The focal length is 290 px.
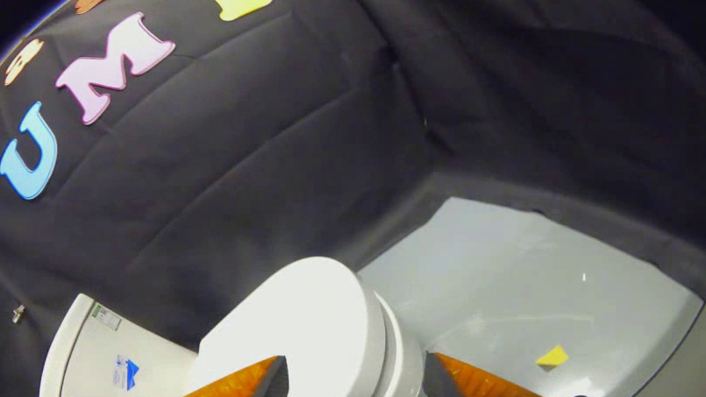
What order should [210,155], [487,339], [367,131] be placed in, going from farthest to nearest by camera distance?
[367,131] → [210,155] → [487,339]

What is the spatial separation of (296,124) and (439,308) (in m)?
0.720

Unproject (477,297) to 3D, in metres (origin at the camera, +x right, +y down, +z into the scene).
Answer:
(0.338, 0.294, 0.678)

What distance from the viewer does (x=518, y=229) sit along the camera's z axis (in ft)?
2.568

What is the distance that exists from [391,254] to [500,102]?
0.653 meters

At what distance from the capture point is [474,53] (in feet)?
1.978

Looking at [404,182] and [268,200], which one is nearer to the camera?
[268,200]

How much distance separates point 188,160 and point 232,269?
1.442 feet

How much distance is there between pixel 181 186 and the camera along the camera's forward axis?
0.736m

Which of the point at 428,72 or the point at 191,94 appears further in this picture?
the point at 428,72

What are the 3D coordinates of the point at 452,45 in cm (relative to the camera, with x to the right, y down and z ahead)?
(25.5, -48.6, 63.2)

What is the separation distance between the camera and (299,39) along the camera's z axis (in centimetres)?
70.9

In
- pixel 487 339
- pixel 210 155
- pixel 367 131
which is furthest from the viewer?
pixel 367 131

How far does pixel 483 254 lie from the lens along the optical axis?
2.546 ft

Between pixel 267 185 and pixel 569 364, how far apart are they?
976 millimetres

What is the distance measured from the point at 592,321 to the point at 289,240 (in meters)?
0.936

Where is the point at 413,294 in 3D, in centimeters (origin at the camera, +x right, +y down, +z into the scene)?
(17.8, 31.9, 78.1)

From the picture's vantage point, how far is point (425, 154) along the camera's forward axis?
1009 mm

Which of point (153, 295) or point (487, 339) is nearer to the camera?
point (487, 339)

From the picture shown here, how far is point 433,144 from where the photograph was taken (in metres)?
1.008

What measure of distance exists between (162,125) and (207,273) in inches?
22.43

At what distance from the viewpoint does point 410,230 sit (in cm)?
103.9

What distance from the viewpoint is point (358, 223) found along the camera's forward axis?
0.999 m
